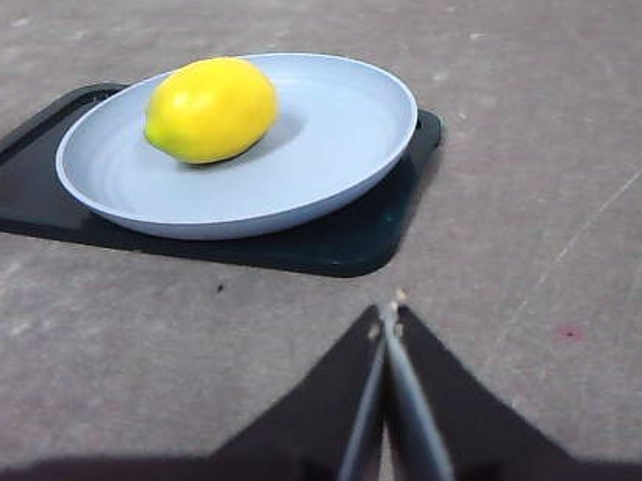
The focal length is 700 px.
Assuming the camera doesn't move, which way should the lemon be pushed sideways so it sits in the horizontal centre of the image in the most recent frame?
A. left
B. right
B. right

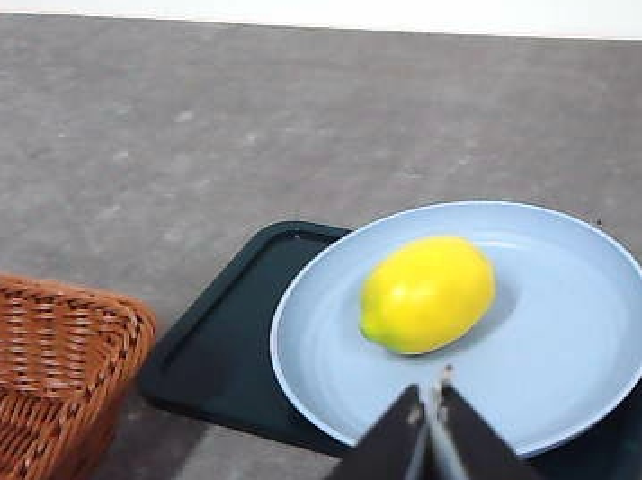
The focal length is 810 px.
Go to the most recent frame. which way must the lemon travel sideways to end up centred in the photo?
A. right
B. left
B. left

